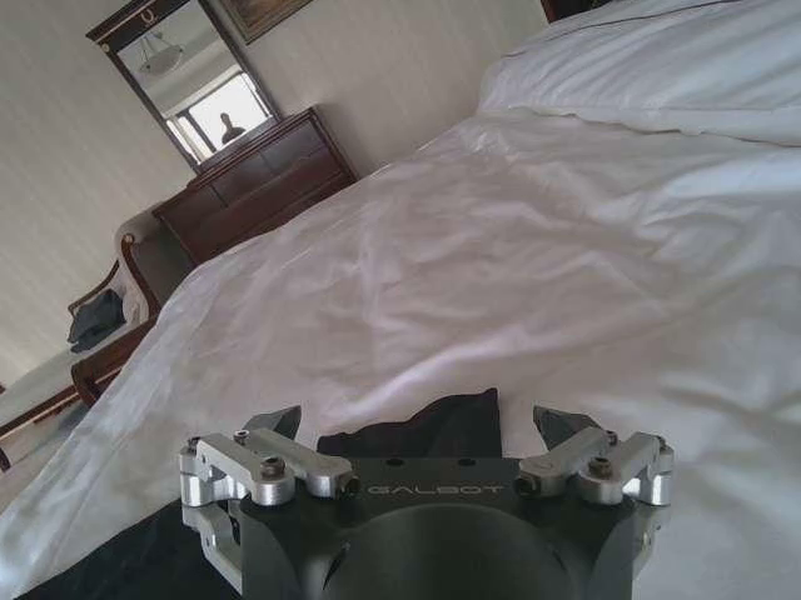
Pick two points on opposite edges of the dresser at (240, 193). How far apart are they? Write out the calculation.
Physical size ≈ 113.4 cm
Edge pixels: (173, 234), (332, 140)
Size in pixels = √((332 − 173)² + (234 − 140)²) = 185 px
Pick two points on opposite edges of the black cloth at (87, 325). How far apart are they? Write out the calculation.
Physical size ≈ 41.1 cm
Edge pixels: (67, 340), (121, 301)
Size in pixels = √((121 − 67)² + (340 − 301)²) = 67 px
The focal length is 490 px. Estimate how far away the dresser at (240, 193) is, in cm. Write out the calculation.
Distance = focal length × physical size / size in pixels = 490 × 113.4 / 185 = 300.4 cm
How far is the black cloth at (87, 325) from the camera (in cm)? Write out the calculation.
Distance = focal length × physical size / size in pixels = 490 × 41.1 / 67 = 300.6 cm
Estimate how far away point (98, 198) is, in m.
3.318
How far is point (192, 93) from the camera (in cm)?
308.2
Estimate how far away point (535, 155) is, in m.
0.799
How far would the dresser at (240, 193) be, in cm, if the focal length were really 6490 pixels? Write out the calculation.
Distance = focal length × physical size / size in pixels = 6490 × 113.4 / 185 = 3978.2 cm
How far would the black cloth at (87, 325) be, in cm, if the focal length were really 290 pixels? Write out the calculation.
Distance = focal length × physical size / size in pixels = 290 × 41.1 / 67 = 177.9 cm
